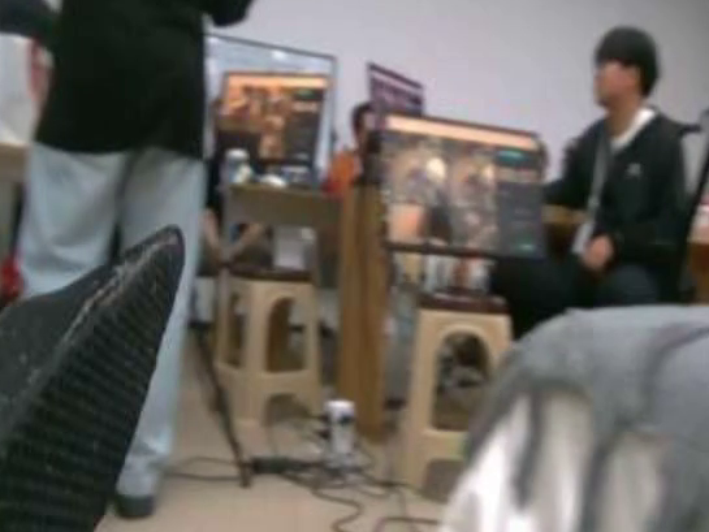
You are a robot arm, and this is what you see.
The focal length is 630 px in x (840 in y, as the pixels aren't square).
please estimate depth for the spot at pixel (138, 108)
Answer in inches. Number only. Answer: 61.8
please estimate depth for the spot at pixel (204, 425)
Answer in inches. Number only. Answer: 92.3
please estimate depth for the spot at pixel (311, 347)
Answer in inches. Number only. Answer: 101.3
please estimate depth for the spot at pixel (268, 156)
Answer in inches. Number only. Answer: 117.1
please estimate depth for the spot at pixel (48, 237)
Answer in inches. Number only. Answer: 61.0
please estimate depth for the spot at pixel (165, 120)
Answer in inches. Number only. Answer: 63.8
